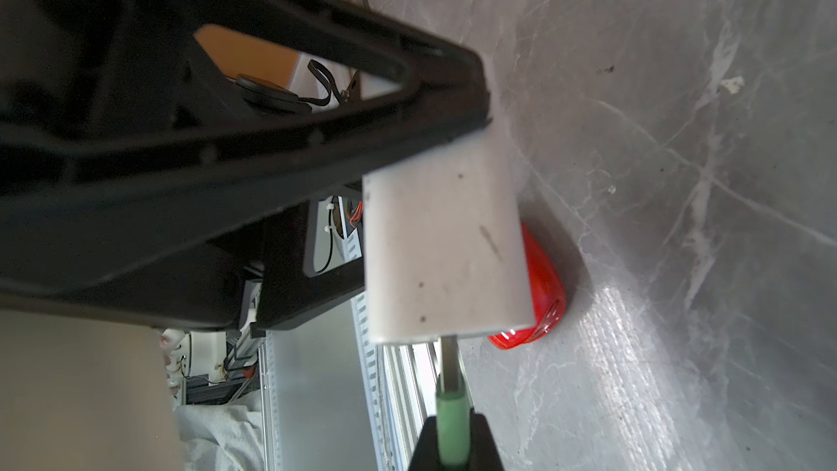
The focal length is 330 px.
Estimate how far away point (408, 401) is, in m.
0.28
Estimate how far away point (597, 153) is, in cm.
17.0
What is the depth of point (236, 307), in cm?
10.1
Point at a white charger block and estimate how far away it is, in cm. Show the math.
Position in the image: (442, 230)
Edge pixels: (364, 242), (518, 219)
Size in pixels = √((518 - 364)² + (242 - 219)²) = 156 px
Real size ≈ 3.0 cm
Distance = focal length · real size / size in pixels = 330 · 3.0 / 156 = 6.3 cm
